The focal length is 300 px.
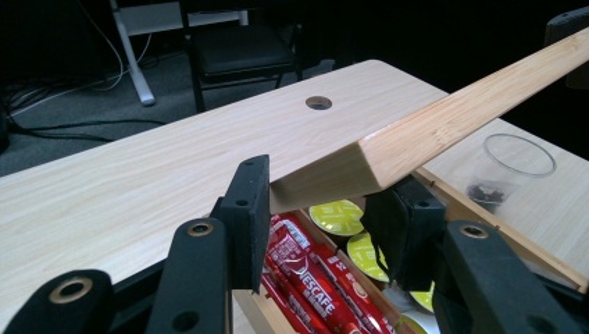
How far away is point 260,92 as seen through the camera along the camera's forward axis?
71.16 inches

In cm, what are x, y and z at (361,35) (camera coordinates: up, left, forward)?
(69.9, -35.7, 159.8)

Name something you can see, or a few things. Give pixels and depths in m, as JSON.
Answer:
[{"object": "lid", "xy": [443, 125], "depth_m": 0.079}]

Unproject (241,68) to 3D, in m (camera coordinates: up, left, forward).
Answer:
(0.376, 0.206, 1.155)

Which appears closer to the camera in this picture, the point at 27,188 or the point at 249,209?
the point at 249,209

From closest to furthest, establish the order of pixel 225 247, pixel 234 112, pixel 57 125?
pixel 225 247 < pixel 234 112 < pixel 57 125

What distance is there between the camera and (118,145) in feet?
1.482

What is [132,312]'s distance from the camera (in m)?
0.061

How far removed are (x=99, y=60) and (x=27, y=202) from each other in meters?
1.477

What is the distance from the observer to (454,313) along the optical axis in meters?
0.065

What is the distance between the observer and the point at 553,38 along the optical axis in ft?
0.677

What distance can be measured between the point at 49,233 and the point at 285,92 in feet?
1.389

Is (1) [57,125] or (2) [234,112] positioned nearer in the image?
(2) [234,112]

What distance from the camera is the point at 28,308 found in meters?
0.050

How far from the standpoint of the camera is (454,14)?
1.069 metres

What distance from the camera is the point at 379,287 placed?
0.240m

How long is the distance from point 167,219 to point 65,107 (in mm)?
1703

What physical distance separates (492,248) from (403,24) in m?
1.455
